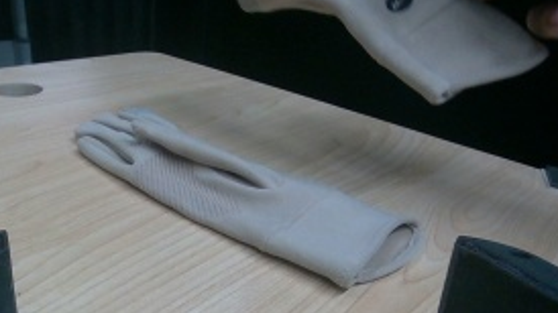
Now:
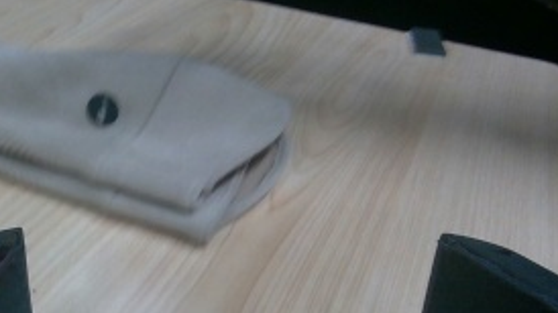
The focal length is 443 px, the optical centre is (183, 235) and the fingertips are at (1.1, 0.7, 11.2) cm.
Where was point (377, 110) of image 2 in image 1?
[511, 226]
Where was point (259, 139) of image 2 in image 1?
[395, 218]
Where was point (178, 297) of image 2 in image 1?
out of view
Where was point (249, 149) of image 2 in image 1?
[385, 225]
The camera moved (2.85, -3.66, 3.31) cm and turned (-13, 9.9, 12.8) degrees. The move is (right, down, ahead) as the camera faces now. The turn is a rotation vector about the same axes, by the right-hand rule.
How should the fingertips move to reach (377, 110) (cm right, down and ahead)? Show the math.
Match in image 1: (511, 226)
Lens distortion: small
Corrected for the turn = (511, 226) rotated by (13, -9.9, -12.8) degrees = (397, 69)
Shift in y = 69 - 110 = -41 px
Pixels from centre = 69 - 235 = -166 px
Depth = (focal length * move down - pixels from centre * move ahead) / shift = (443 * (-3.66) - (-166) * 3.31) / (-41) = (-1621.38 - (-549.46)) / (-41) = -1071.92 / (-41) = 26.1 cm
Right of the camera: about 11.6 cm
Down from the camera: about -7.4 cm
From the fingertips = (right, down, depth) - fingertips = (11.6, -7.4, 26.1) - (1.1, 0.7, 11.2) = (10.5, -8.1, 14.9) cm
Would closing now pinch that exact spot? no
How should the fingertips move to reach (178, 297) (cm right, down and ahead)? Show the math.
Match in image 1: out of view, so can't triangulate
Depth by eye: about 16.3 cm
Right of the camera = (x - centre x) * depth / focal length = (178 - 183) * 16.3 / 443 = -0.2 cm
Down from the camera = (y - centre y) * depth / focal length = (297 - 235) * 16.3 / 443 = 2.3 cm
From the fingertips = (right, down, depth) - fingertips = (-0.2, 2.3, 16.3) - (1.1, 0.7, 11.2) = (-1.3, 1.6, 5.1) cm
Would closing now pinch that exact spot? no
